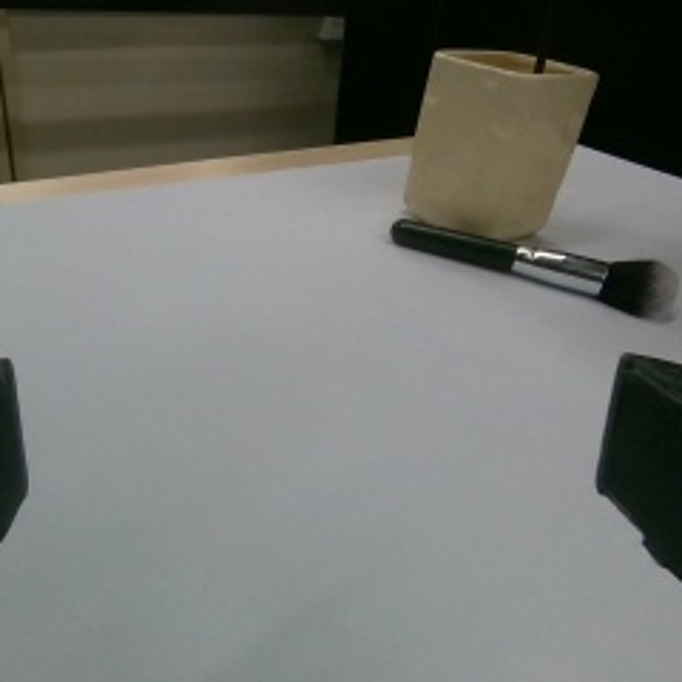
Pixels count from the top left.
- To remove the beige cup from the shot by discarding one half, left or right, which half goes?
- Right
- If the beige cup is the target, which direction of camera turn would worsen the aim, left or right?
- Left
